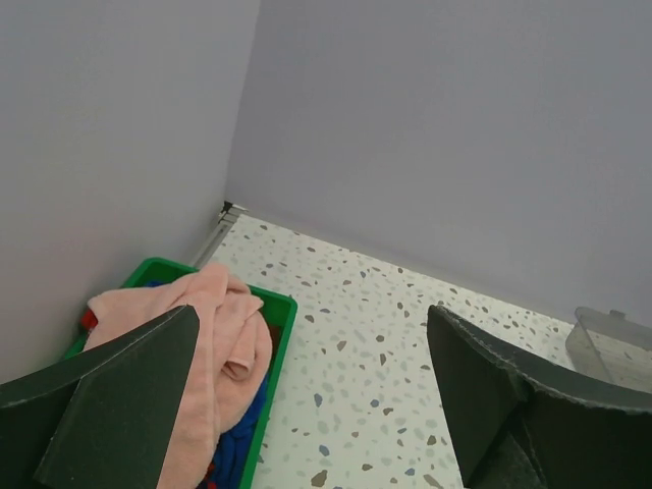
The pink towel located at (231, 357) sits on which side of the fingers, left or right?
[a] right
[b] left
=> b
If the hand keeps moving straight where it points, how far until the fingertips are level with the pink towel?
[a] 0.071 m
[b] 0.120 m
=> b
